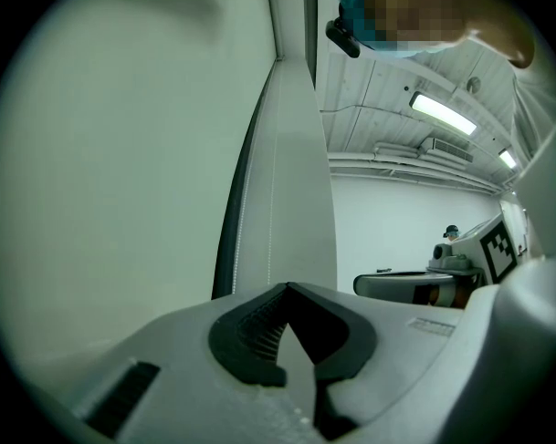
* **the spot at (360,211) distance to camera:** 173.9cm
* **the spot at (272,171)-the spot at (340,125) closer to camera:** the spot at (272,171)
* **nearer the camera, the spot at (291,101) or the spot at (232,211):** the spot at (232,211)
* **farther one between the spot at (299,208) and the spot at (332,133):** the spot at (332,133)
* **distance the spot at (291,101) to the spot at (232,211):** 48.7cm
